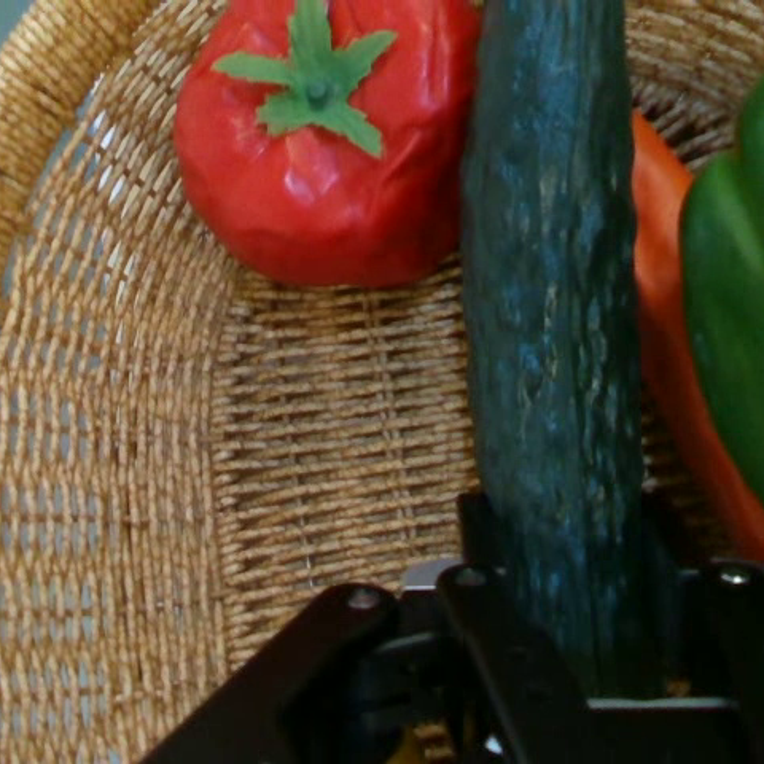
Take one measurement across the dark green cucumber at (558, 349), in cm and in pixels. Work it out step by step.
Real size ≈ 2.8 cm
Edges: (471, 357), (636, 342)
Size in the image = √((636 - 471)² + (357 - 342)²) = 166 px
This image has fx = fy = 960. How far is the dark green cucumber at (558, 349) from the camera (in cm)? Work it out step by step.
Depth = focal length × real size / size in the image = 960 × 2.8 / 166 = 16.2 cm
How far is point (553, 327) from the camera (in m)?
0.159
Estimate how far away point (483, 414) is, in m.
0.170
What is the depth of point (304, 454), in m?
0.256
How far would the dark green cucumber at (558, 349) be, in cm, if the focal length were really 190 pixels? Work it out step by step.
Depth = focal length × real size / size in the image = 190 × 2.8 / 166 = 3.2 cm
